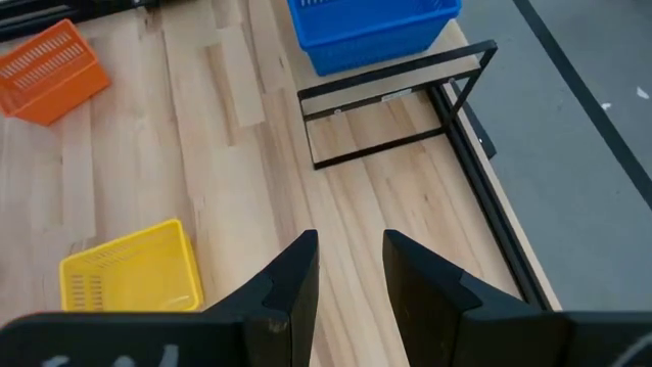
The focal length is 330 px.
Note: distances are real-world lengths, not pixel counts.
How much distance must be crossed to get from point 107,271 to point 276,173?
0.264 metres

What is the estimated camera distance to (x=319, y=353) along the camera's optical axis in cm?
40.5

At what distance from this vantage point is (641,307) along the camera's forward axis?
1154 mm

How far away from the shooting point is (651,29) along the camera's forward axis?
1531mm

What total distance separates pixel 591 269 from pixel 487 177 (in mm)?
1096

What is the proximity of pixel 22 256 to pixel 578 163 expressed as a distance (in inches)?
66.92

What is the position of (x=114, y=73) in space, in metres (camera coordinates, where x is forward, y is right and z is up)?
(0.560, -0.361, 0.189)

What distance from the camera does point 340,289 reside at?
0.429m

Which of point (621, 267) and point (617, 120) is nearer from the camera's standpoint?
point (621, 267)

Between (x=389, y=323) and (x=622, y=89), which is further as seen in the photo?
(x=622, y=89)

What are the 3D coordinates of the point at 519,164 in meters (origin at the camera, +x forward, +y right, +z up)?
(1.340, 0.781, 0.078)

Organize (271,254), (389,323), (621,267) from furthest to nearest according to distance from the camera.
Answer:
(621,267) > (271,254) > (389,323)

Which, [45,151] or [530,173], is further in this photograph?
[530,173]

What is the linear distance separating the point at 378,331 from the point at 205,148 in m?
0.356

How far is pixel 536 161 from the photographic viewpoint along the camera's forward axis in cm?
134.3

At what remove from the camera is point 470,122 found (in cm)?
50.1

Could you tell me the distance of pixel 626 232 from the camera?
4.065 feet

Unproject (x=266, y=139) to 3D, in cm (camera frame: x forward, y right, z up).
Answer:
(50.5, -9.1, 6.7)

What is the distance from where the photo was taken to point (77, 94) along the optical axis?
0.521 m

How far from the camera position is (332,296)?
0.426 metres

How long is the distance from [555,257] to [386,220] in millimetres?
1096

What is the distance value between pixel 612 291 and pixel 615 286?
0.078 feet

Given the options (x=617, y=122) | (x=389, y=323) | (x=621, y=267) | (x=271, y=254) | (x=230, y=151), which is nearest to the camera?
(x=389, y=323)
